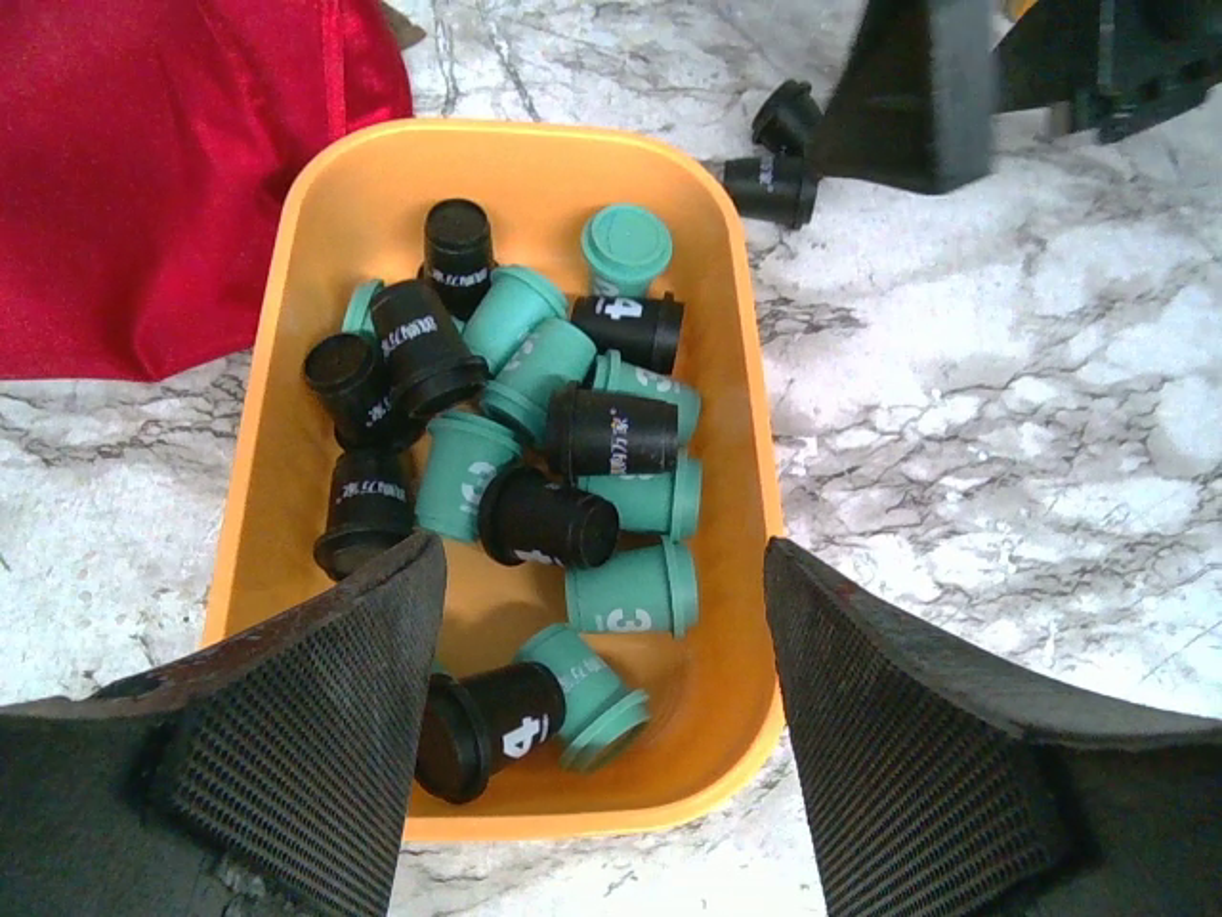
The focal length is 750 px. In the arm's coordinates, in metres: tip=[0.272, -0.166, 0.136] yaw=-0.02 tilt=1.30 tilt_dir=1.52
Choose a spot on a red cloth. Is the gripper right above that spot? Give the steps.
Red cloth: pixel (163, 123)
Spot straight below the gripper: (553, 646)
Offset right in the picture ≈ -0.163 m
Offset up in the picture ≈ 0.200 m
Picture right, in the arm's axes = (cos(yaw), sin(yaw)) = (cos(-0.02), sin(-0.02)) = (1.000, -0.020)
Picture up, in the arm's axes = (-sin(yaw), cos(yaw)) = (0.020, 1.000)
Move = offset right · picture right + offset up · picture up = -0.163 · (1.000, -0.020) + 0.200 · (0.020, 1.000) = (-0.159, 0.203) m
Target = tip + move = (0.272, -0.166) + (-0.159, 0.203) = (0.113, 0.037) m
Length of the move = √((-0.159)² + 0.203²) = 0.258 m
Lined up (within 0.02 m)? 0.258 ≥ 0.02, so no
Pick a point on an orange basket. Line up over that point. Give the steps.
Orange basket: pixel (358, 205)
Spot straight below the gripper: (553, 646)
Offset right in the picture ≈ -0.081 m
Offset up in the picture ≈ 0.164 m
Picture right, in the arm's axes = (cos(yaw), sin(yaw)) = (cos(-0.02), sin(-0.02)) = (1.000, -0.020)
Picture up, in the arm's axes = (-sin(yaw), cos(yaw)) = (0.020, 1.000)
Move = offset right · picture right + offset up · picture up = -0.081 · (1.000, -0.020) + 0.164 · (0.020, 1.000) = (-0.078, 0.166) m
Target = tip + move = (0.272, -0.166) + (-0.078, 0.166) = (0.194, 0.000) m
Length of the move = √((-0.078)² + 0.166²) = 0.183 m
Lined up to begin with (within 0.02 m)? 0.183 ≥ 0.02, so no
